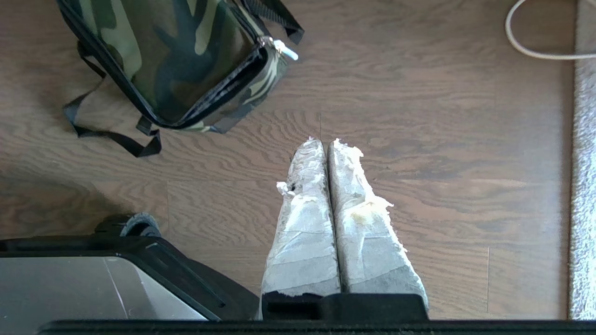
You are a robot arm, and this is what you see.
**From where the camera is, is the surface at (145, 262) the more distant one compared to the bag at (177, 61)? True or false?**
False

**What's the camera's distance to the surface at (36, 153)? [cm] Leave out the unit.**
59.7

**Tell me the distance from the viewpoint to the surface at (57, 107). [cm] Leave out the unit.**
58.9

**Tell me if the surface at (128, 275) is farther away than the surface at (525, 291). True or false?**
False

**please estimate depth for the surface at (101, 94)
[cm] Leave out the unit.**
58.3

**At what distance from the camera does the surface at (288, 153) appear? [cm] Leave out the unit.**
56.9

